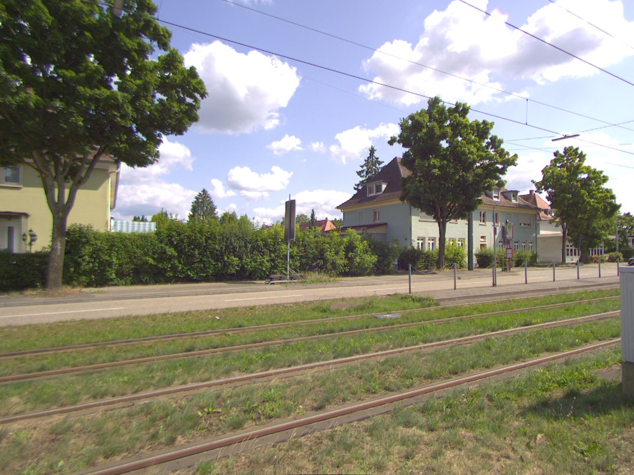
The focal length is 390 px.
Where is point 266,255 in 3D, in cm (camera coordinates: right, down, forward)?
(-277, 94, 2151)

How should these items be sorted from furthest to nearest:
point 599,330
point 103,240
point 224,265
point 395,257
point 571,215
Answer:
point 571,215
point 395,257
point 224,265
point 103,240
point 599,330

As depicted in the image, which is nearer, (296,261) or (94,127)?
(94,127)

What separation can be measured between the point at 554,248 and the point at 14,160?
5710 cm

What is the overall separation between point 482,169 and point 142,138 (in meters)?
21.6

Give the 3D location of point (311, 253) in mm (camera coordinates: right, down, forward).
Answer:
(-315, 925, 23145)

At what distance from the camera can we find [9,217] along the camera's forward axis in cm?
2085

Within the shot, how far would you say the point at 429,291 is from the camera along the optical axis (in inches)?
453

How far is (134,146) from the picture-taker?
16.4 metres

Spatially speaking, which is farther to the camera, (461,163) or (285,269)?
(461,163)

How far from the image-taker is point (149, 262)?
18867 millimetres

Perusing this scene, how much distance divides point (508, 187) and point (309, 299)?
41396 mm

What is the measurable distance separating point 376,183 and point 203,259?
23.8 metres

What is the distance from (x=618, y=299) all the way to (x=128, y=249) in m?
18.7

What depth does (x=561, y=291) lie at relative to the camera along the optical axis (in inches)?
491

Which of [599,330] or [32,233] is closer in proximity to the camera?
[599,330]

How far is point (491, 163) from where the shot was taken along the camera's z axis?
28.9 metres

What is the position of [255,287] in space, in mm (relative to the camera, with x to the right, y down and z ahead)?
(-2342, 1841, 15017)

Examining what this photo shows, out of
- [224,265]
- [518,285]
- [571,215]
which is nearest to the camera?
[518,285]

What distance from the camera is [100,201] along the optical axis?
2262cm

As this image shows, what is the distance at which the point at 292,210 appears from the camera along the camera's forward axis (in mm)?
19413

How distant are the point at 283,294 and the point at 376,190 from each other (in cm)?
2806

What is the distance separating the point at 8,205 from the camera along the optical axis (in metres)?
20.6
